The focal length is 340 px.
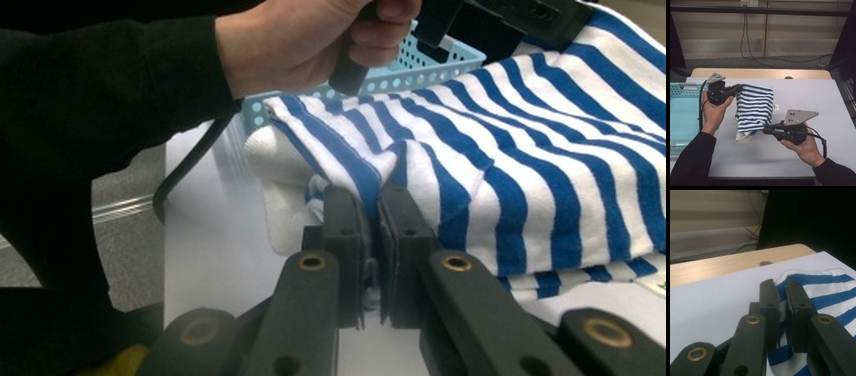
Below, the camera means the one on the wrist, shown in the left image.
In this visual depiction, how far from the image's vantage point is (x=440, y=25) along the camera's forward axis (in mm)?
216

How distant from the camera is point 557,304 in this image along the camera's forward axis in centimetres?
24.5

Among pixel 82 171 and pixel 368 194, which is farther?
pixel 82 171

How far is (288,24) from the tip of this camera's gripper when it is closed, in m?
0.141

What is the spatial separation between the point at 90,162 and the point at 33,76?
0.060 meters

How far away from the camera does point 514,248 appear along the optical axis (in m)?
0.112

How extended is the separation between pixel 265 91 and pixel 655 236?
0.717 feet

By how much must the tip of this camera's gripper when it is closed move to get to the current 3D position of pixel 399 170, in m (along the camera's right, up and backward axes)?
(0.014, 0.012, -0.005)

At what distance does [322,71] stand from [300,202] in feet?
0.406

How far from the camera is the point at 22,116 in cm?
21.4

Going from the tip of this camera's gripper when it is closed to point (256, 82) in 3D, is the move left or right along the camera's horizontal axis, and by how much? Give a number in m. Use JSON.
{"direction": "left", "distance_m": 0.060}

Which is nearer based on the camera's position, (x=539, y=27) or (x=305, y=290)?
(x=305, y=290)

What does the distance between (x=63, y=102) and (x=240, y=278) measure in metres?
0.168

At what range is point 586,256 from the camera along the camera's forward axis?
112 mm

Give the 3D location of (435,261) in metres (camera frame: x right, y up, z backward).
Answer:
(0.021, -0.015, -0.070)

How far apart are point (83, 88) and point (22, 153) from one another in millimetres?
60

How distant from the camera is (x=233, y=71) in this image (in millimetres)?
224

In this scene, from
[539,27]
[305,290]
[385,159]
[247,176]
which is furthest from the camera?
[247,176]

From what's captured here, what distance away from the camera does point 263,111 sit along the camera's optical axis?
331 millimetres

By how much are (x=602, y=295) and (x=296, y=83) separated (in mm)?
271

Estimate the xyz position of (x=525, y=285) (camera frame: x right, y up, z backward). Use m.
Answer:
(0.071, -0.036, -0.124)

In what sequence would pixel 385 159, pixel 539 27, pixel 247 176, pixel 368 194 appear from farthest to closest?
pixel 247 176 > pixel 539 27 > pixel 385 159 > pixel 368 194

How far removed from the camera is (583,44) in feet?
0.615

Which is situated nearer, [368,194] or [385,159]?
[368,194]

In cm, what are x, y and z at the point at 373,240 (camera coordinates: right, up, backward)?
(1.1, -1.5, -9.3)

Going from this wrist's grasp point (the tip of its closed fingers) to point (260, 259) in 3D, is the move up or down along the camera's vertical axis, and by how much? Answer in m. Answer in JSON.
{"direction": "down", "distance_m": 0.053}

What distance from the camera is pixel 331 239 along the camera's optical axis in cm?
7.7
